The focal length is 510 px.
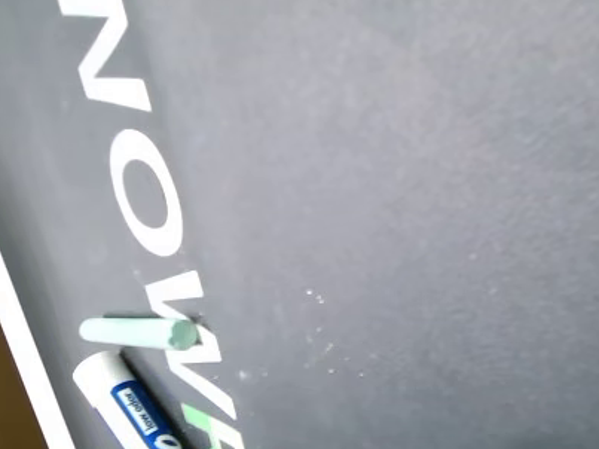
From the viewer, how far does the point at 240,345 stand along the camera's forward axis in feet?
0.489

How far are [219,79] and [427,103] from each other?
0.183ft

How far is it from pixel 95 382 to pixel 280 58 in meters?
0.161

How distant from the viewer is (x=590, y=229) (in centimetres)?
6.8

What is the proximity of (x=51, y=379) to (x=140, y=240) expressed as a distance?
20.2 cm

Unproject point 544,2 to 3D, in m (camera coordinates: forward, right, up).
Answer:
(0.066, 0.032, 0.029)

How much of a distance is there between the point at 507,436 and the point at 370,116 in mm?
62

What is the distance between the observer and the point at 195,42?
0.124 meters

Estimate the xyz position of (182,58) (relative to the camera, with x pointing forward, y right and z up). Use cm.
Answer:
(13.0, -2.7, 3.9)

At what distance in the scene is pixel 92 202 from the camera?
197 millimetres

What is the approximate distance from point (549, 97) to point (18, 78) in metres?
0.204

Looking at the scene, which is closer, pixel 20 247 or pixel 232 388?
pixel 232 388

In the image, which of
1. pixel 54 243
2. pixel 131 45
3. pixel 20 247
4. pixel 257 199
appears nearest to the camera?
pixel 257 199

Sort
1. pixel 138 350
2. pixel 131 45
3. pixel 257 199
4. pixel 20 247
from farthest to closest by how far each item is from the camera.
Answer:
pixel 20 247, pixel 138 350, pixel 131 45, pixel 257 199

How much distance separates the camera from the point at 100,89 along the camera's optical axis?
166mm

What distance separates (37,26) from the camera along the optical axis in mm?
186

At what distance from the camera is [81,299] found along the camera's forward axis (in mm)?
241

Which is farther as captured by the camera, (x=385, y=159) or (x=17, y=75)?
(x=17, y=75)

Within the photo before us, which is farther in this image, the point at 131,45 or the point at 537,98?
the point at 131,45

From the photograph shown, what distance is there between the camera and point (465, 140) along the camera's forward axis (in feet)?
0.260

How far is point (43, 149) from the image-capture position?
8.55 inches

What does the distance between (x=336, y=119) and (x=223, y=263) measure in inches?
2.36

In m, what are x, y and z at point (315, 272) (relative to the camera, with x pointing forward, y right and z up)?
(0.115, 0.004, -0.011)
